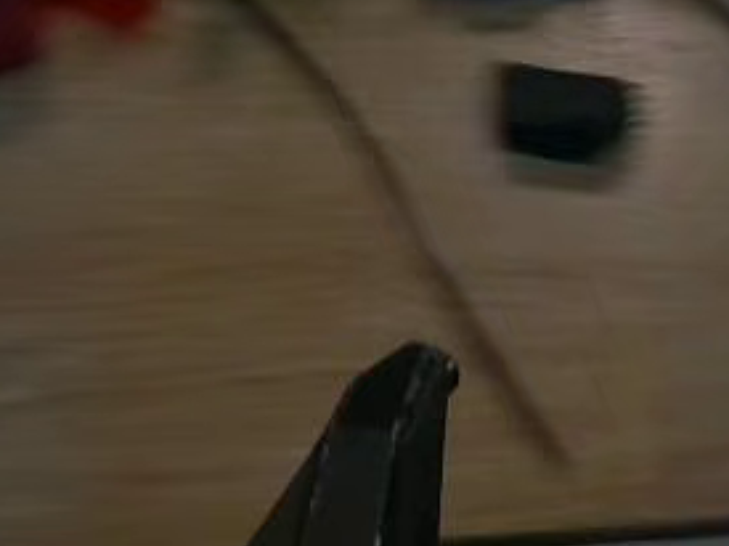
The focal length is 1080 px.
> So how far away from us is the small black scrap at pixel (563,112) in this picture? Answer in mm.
around 232 millimetres
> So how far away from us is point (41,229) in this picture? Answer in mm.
around 255 millimetres
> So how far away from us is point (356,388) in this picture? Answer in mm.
around 100 millimetres
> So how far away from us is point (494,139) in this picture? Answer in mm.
around 244 millimetres
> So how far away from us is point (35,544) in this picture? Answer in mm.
around 213 millimetres
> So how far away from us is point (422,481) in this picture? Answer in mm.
around 95 millimetres
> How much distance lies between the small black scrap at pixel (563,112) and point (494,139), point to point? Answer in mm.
around 19 millimetres
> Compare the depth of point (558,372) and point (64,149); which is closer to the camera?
point (558,372)
